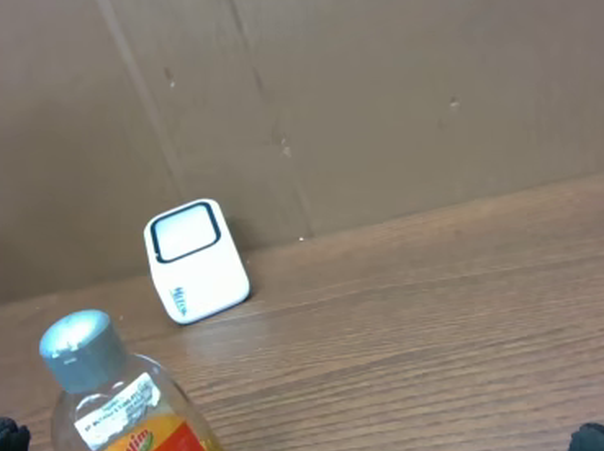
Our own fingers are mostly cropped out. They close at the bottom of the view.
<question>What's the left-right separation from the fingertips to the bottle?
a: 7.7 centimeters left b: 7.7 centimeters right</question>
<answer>a</answer>
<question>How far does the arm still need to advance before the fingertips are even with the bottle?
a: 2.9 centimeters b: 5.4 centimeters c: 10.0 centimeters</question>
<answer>c</answer>
